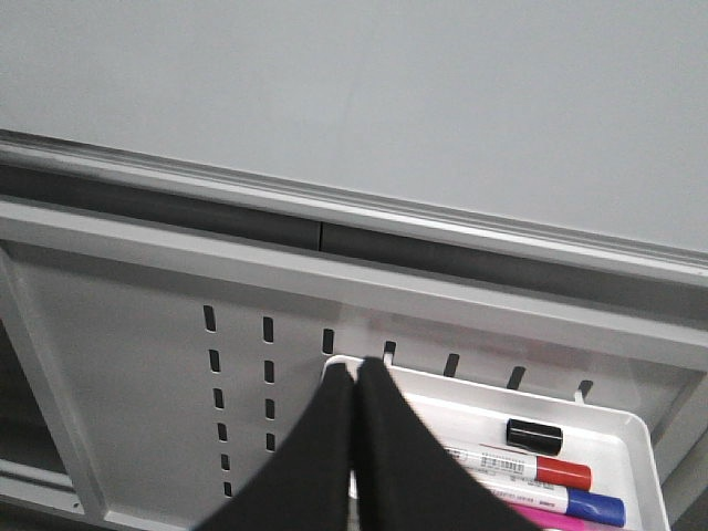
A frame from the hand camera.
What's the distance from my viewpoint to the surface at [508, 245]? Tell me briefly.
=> The depth is 27.2 cm.
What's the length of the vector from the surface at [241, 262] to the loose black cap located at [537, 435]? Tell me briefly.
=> About 20.8 cm.
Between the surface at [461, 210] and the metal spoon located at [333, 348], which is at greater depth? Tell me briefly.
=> The camera can't see the metal spoon from here.
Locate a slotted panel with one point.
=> [134, 333]
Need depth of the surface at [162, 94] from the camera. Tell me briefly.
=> About 26.2 cm from the camera.
